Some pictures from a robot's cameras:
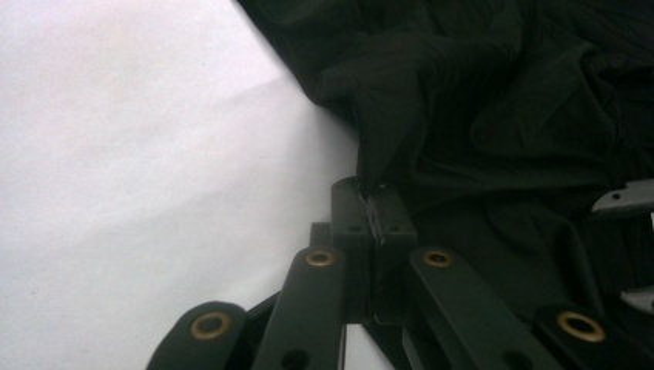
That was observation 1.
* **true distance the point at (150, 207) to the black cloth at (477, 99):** 0.155 m.
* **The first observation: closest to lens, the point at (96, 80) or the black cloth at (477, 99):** The point at (96, 80).
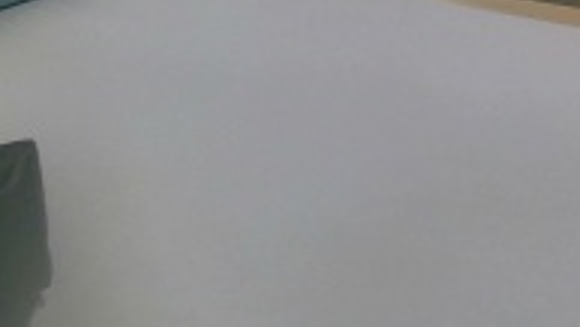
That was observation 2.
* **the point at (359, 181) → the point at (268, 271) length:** 0.066 m.
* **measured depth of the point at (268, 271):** 0.235 m.
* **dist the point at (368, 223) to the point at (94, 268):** 0.103 m.
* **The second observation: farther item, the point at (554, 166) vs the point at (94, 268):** The point at (554, 166).
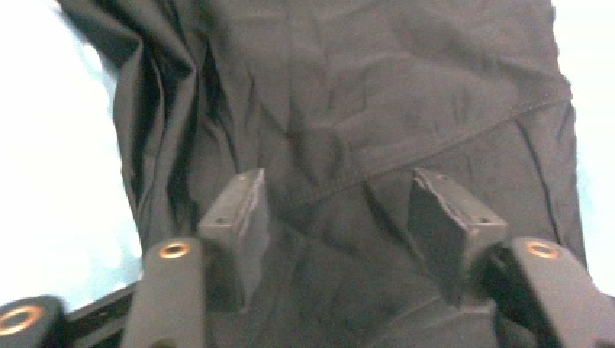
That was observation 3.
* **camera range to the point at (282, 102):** 0.177 m.
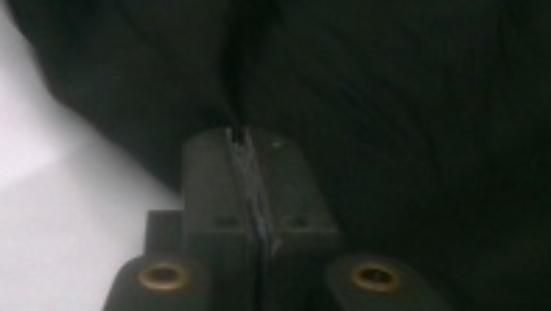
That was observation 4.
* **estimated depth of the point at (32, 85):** 0.105 m.
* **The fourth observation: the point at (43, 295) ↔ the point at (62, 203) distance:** 0.017 m.
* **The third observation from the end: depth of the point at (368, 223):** 0.256 m.
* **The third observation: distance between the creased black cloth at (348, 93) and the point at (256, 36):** 0.061 m.
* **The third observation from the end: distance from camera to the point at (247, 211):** 0.264 m.
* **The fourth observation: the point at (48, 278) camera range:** 0.102 m.
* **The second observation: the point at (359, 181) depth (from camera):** 0.280 m.
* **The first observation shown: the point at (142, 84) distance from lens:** 0.115 m.
